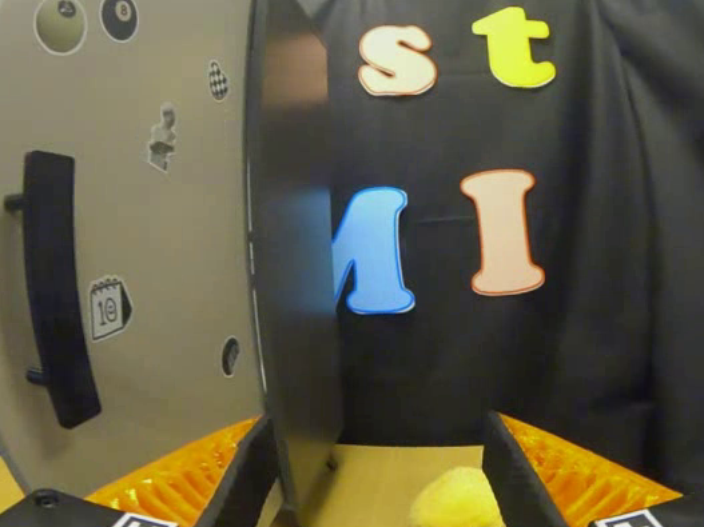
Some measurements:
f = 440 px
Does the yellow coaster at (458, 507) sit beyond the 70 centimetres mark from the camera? no
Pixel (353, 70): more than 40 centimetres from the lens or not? yes
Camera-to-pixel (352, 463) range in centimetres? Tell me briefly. Around 78.1 centimetres.
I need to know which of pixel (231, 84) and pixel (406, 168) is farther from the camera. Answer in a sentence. Pixel (406, 168) is more distant.
